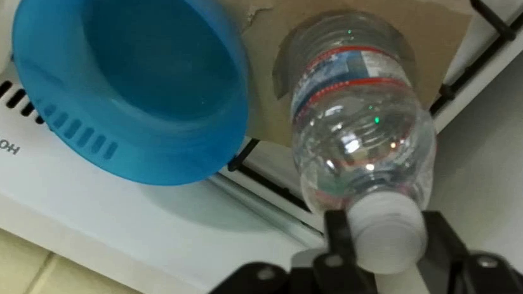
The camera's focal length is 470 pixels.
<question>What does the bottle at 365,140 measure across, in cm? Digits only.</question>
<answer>6.1</answer>
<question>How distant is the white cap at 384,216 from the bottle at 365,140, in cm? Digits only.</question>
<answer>4.0</answer>
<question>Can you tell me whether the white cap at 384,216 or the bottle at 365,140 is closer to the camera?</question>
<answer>white cap</answer>
